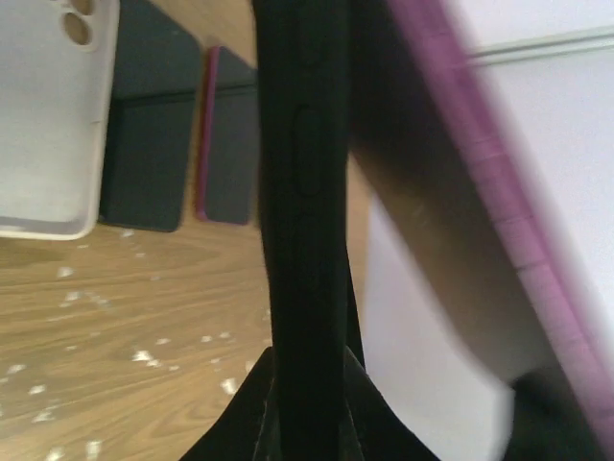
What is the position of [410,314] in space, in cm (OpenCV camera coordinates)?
(20.7, 15.8, 74.4)

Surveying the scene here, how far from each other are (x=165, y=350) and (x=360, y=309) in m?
0.501

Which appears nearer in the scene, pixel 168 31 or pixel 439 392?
pixel 168 31

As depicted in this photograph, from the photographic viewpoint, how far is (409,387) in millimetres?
739

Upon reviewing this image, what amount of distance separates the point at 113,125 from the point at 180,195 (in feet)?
0.222

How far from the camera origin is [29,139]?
18.6cm

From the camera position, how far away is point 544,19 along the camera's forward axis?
609mm

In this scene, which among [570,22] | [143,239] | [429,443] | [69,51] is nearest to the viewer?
[69,51]

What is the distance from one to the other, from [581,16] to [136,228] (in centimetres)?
74.4

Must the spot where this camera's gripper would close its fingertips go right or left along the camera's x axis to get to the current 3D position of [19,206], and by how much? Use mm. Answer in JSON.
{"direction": "left", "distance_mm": 142}

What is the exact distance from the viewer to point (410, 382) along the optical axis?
29.09 inches

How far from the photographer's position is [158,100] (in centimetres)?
25.4

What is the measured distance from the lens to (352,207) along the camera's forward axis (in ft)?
2.114

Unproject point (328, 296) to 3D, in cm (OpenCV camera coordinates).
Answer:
(0.3, 0.9, 5.7)

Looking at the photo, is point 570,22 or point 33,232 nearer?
point 33,232

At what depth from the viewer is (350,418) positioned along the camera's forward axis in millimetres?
60

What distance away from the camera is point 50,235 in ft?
0.633

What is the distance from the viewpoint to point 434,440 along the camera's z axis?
71.7cm

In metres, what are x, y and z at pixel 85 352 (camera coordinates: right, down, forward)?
(-0.131, 0.071, 0.222)

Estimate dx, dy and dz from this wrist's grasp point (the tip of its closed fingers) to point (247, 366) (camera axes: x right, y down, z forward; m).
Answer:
(-0.060, 0.098, 0.282)

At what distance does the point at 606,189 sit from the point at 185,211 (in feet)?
2.259

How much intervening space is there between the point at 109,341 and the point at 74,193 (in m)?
0.095

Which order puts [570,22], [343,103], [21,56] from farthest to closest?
1. [570,22]
2. [21,56]
3. [343,103]

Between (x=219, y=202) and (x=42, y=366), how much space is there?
16.7cm

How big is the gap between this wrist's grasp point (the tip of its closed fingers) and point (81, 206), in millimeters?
178

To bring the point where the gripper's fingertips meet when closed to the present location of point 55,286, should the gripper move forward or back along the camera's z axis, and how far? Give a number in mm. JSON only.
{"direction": "forward", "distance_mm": 110}

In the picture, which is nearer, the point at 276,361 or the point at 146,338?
the point at 276,361
